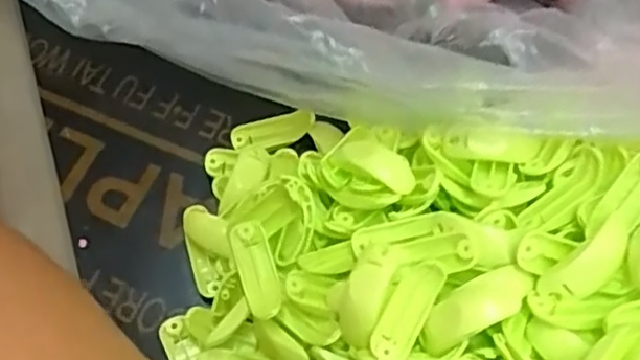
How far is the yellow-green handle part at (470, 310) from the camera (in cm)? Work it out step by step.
Edges: (423, 337), (530, 277)
Real size ≈ 4.6 cm
Size in pixels = √((530 − 423)² + (337 − 277)²) = 123 px
Focal length ≈ 690 px
Distance = focal length × real size ÷ size in pixels = 690 × 4.6 ÷ 123 = 25.8 cm
